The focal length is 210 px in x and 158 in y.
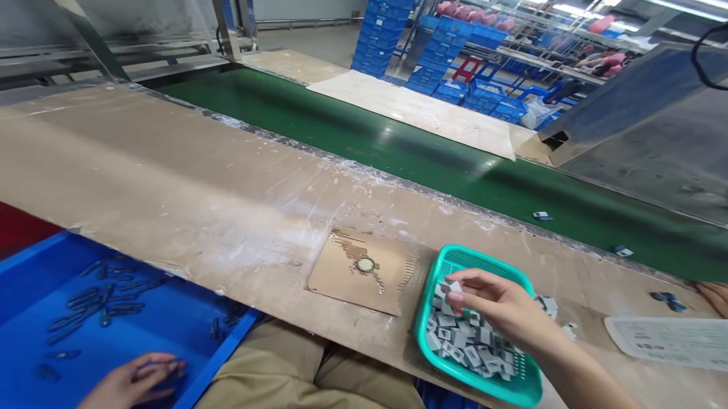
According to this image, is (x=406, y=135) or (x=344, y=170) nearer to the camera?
(x=344, y=170)

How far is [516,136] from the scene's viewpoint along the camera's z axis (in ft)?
3.196

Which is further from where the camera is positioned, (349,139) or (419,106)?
(419,106)

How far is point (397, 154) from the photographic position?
0.599m

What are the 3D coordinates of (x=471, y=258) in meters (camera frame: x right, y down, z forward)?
(0.176, 0.118, 0.360)

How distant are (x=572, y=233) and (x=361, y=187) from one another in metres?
0.561

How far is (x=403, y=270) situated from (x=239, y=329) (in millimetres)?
300

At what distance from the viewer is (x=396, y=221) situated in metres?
0.434

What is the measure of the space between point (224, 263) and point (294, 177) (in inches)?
9.81

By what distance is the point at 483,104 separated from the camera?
2911 millimetres

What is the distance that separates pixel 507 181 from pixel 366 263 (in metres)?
0.565

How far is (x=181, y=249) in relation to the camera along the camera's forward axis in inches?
11.08

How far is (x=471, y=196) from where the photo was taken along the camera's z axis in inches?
21.84

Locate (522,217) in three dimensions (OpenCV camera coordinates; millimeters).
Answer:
(391, 45, 558)

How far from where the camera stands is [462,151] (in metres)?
0.724

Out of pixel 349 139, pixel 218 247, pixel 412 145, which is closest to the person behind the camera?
pixel 218 247

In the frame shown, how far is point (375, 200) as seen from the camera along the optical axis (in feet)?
1.486

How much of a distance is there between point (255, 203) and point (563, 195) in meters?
0.863

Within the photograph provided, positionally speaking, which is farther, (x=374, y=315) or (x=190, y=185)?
(x=190, y=185)

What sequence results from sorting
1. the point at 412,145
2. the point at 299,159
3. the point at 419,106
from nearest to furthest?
the point at 299,159 < the point at 412,145 < the point at 419,106

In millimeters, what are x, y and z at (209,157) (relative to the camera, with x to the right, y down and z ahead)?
(-325, -131, 401)

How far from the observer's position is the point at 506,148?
0.838 m

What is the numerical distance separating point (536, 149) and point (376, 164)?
78.1 cm
